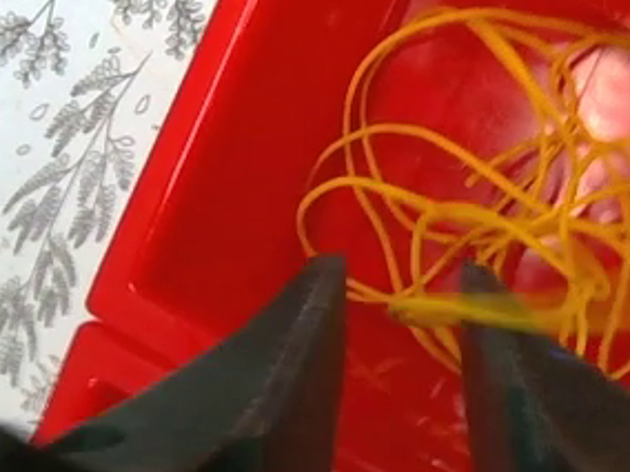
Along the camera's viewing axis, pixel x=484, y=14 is 0.213 meters out.
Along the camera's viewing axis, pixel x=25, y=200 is 0.286 meters out.
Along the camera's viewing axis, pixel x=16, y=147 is 0.287 meters out.
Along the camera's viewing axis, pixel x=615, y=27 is 0.204 meters out.
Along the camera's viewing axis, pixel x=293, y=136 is 0.207 meters out.
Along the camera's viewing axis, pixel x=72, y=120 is 0.280 meters out.
